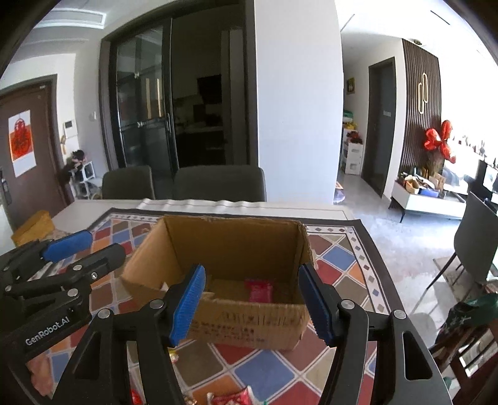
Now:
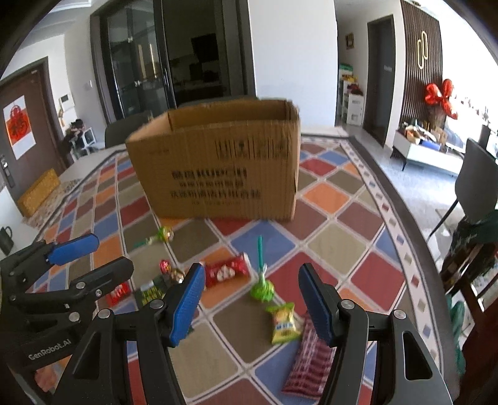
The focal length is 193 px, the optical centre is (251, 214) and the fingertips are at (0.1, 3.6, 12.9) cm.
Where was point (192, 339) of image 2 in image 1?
out of view
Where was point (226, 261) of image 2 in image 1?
[232, 396]
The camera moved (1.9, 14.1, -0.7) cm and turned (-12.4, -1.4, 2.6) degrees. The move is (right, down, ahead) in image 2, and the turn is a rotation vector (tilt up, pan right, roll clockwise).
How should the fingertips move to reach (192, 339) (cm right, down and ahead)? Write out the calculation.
Same point in image 1: out of view, so can't triangulate
Depth ≈ 16.7 cm
Right of the camera ≈ -6.3 cm
Down from the camera ≈ 13.3 cm
Offset = (right, down, depth) - fingertips = (-6.3, 13.3, 16.7) - (0.1, 3.6, 12.9) = (-6.4, 9.7, 3.8) cm
If I closed now, would that point be between the fingertips? no
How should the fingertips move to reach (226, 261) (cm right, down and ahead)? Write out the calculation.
Same point in image 1: (232, 396)
Lens distortion: too large to triangulate
Depth ≈ 21.9 cm
Right of the camera ≈ -3.0 cm
Down from the camera ≈ 5.4 cm
Offset = (right, down, depth) - fingertips = (-3.0, 5.4, 21.9) - (0.1, 3.6, 12.9) = (-3.1, 1.8, 9.0) cm
If I closed now, would that point be between the fingertips? no
